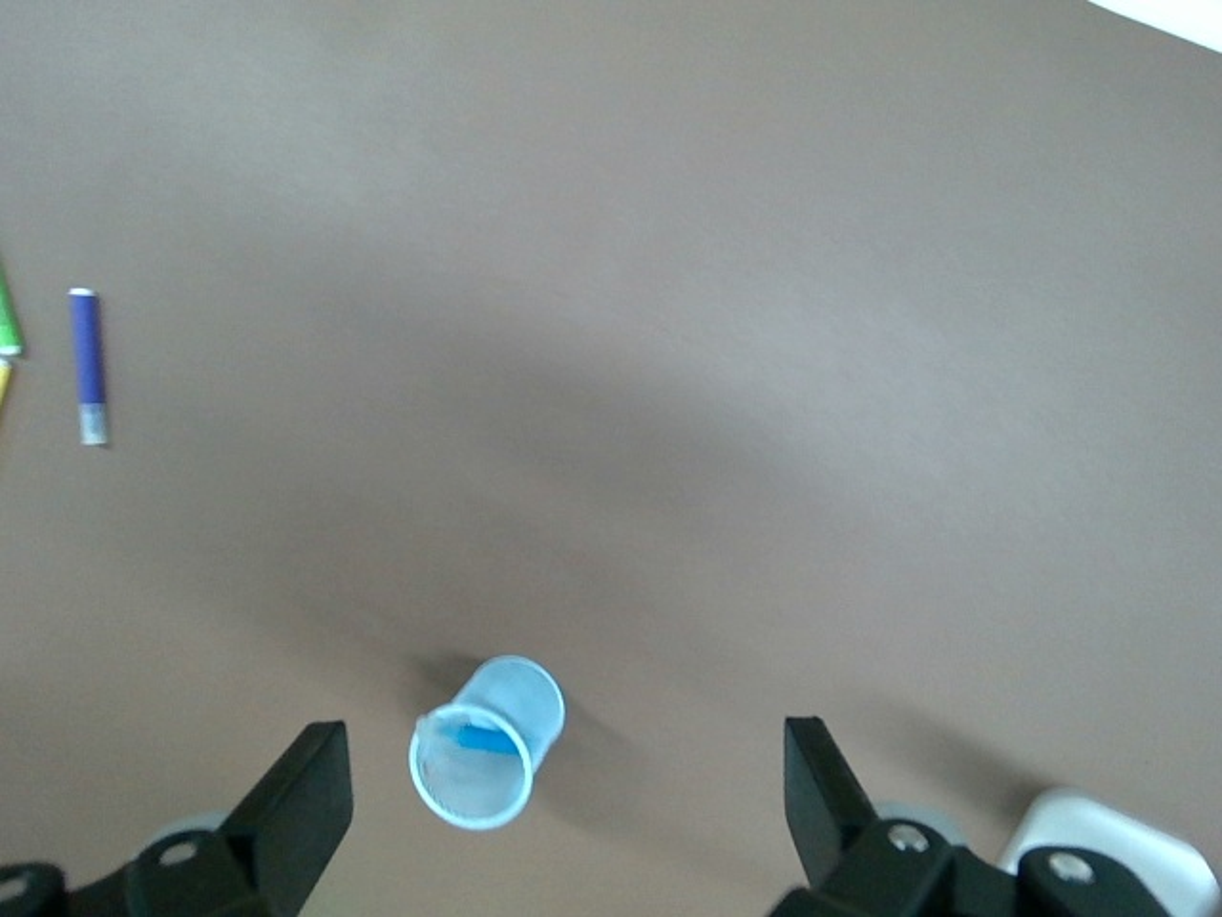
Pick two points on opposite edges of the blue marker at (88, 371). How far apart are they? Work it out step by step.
True size: about 13.3 cm
Edge pixels: (82, 288), (94, 444)
Size in the image = sqrt((94 - 82)^2 + (444 - 288)^2) = 156 px
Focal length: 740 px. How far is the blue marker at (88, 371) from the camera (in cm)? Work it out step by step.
Depth = focal length * true size / size in the image = 740 * 13.3 / 156 = 63.1 cm
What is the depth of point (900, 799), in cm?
55.4
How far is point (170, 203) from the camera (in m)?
0.61
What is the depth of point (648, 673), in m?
0.58
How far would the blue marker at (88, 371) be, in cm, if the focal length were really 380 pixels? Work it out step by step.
Depth = focal length * true size / size in the image = 380 * 13.3 / 156 = 32.4 cm
